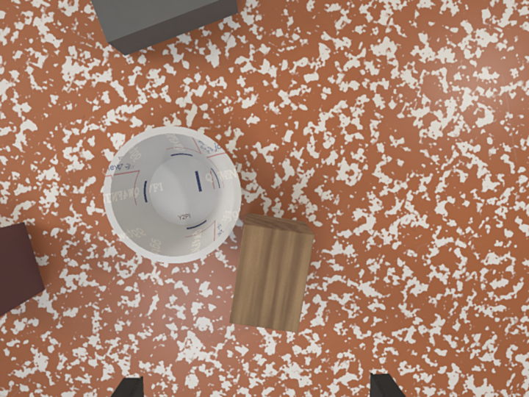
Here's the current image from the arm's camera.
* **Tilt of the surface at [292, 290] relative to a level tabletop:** 0°
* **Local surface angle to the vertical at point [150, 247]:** 20°
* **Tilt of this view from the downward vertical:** 6°
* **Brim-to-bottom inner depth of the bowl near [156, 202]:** 4 centimeters
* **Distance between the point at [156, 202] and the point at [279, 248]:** 10 centimeters
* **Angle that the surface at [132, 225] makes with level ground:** 69°
